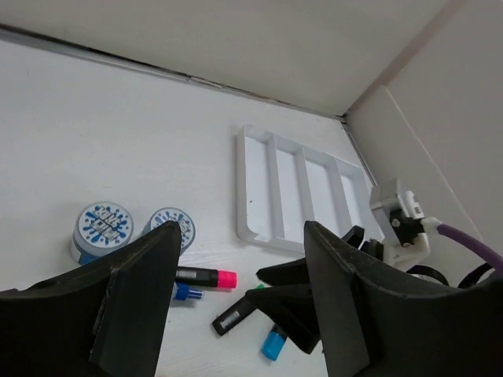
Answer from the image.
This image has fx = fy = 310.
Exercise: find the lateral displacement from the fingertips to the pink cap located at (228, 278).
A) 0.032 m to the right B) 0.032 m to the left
B
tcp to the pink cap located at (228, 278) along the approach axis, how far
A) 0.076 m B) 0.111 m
B
